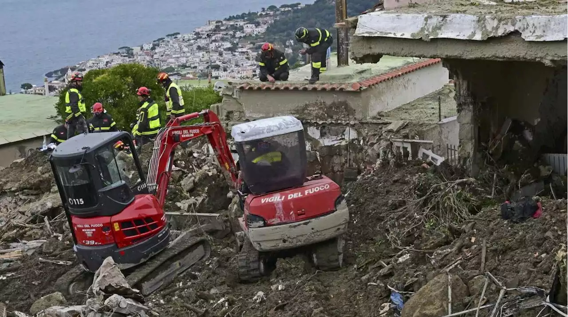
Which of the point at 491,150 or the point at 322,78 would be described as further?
the point at 322,78

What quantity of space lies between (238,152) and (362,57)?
270cm

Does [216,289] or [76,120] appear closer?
[216,289]

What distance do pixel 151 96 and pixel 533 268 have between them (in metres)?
21.2

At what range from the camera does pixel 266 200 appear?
979 cm

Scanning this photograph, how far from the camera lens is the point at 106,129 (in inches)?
621

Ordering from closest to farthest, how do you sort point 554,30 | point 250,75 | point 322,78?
point 554,30 → point 322,78 → point 250,75

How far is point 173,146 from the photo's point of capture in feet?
36.9

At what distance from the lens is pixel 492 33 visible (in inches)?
374

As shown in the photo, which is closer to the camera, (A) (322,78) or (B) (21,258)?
(B) (21,258)

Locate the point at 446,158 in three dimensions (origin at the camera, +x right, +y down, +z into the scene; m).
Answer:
(3.18, 0.00, 13.24)

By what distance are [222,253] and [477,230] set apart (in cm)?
457

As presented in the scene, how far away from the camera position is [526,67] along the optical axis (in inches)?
472

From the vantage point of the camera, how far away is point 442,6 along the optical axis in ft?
36.7

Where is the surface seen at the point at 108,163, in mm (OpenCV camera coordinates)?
(-2596, 79, 9992)

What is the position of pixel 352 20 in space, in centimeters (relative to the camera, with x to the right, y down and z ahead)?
(113, -228, 1120)

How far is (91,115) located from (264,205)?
16976 millimetres

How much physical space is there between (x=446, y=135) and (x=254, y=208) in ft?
20.8

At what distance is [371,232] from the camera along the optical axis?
11.2 metres

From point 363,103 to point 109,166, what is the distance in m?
6.64

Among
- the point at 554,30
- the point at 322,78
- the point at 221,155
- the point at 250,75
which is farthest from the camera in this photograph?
the point at 250,75

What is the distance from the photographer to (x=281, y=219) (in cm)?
974

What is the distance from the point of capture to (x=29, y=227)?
14359 millimetres
